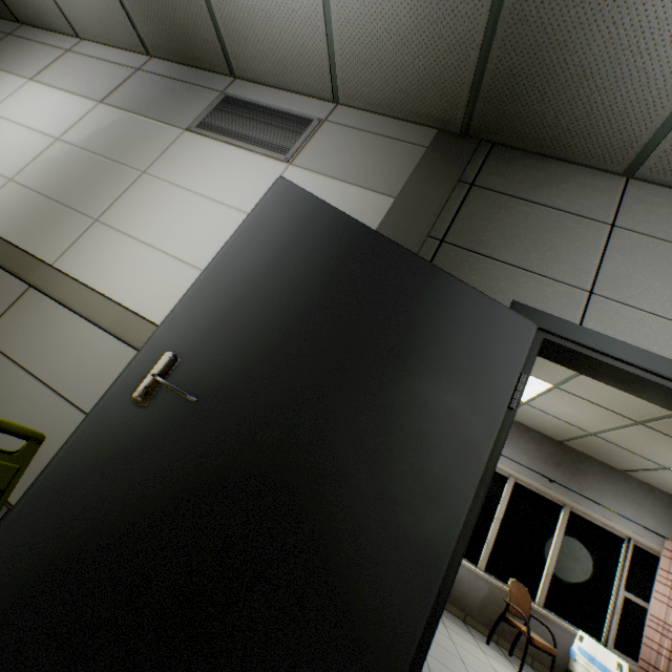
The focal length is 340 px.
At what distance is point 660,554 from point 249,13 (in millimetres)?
8369

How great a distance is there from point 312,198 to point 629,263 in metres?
1.72

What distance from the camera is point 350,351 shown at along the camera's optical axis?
4.73 feet

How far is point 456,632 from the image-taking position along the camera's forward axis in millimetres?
4336

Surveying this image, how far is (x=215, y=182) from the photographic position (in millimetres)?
2387

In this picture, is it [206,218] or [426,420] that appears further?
[206,218]

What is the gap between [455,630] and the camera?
440cm

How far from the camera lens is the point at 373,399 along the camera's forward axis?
1397 millimetres

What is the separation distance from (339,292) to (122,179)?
2130 millimetres

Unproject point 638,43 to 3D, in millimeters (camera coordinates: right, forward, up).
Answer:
(1388, 1540, 1340)

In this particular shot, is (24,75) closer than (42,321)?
No

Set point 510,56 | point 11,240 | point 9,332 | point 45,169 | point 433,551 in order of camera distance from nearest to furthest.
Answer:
point 433,551, point 510,56, point 9,332, point 11,240, point 45,169

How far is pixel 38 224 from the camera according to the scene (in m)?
2.40

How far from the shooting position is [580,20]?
157 cm

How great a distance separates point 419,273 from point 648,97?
4.81 feet

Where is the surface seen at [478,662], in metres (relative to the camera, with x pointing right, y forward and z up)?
(1.58, 3.73, -3.62)

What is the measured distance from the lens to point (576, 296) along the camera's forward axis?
176cm

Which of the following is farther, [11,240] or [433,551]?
[11,240]

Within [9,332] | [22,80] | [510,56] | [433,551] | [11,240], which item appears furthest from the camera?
[22,80]

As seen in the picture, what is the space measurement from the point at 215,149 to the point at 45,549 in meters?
2.54

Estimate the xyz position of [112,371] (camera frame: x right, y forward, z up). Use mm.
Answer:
(-1238, 1864, -195)

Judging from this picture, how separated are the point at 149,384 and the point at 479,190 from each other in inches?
83.4

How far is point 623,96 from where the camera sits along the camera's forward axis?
172cm
